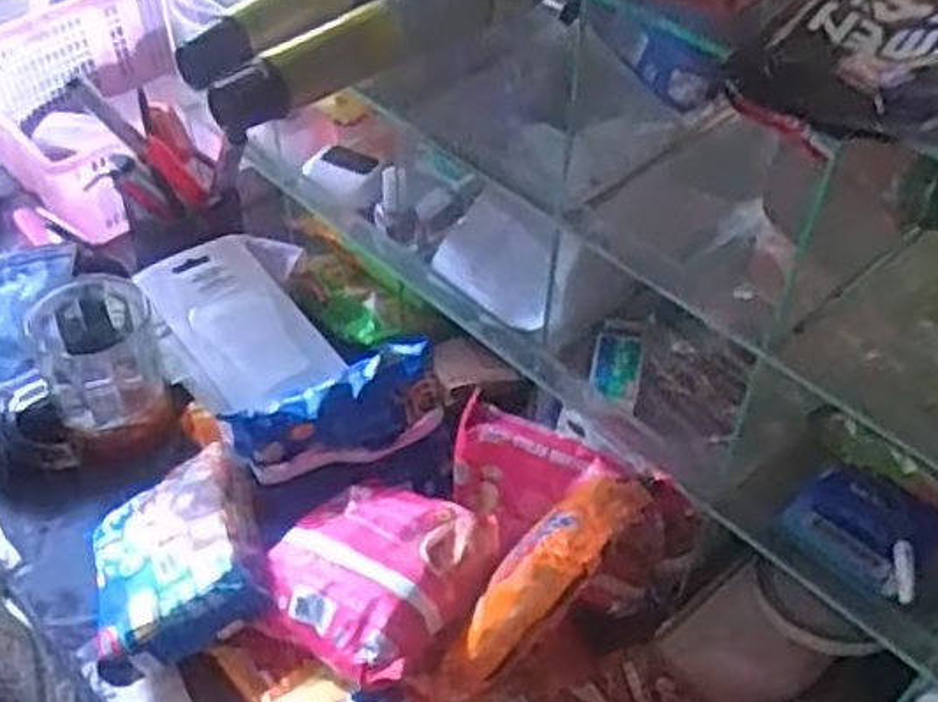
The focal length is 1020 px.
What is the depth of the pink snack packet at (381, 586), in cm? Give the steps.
Opposite edges: (456, 502), (341, 678)
Physical size ≈ 12.1 cm
Size in the image = √((456 − 341)² + (678 − 502)²) = 210 px
Depth = focal length × physical size / size in the image = 1020 × 12.1 / 210 = 58.8 cm
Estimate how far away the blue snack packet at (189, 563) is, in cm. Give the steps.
Opposite edges: (220, 444), (113, 684)
Physical size ≈ 16.3 cm
Size in the image = √((220 − 113)² + (684 − 444)²) = 263 px
Depth = focal length × physical size / size in the image = 1020 × 16.3 / 263 = 63.2 cm
